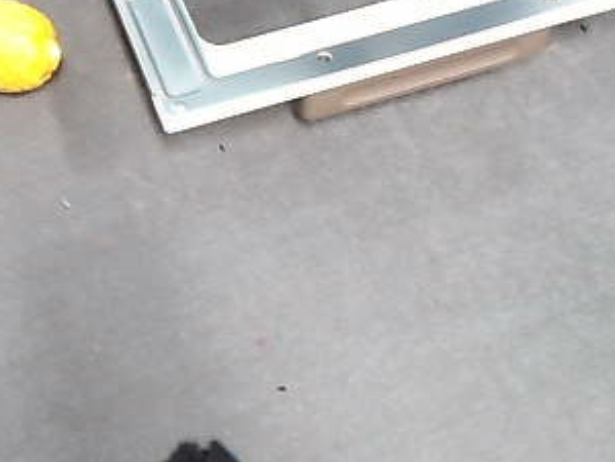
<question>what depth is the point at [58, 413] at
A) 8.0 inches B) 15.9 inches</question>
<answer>B</answer>
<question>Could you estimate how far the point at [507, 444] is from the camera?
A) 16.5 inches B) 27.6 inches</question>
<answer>A</answer>
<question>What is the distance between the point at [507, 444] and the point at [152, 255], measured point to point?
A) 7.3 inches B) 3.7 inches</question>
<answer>A</answer>
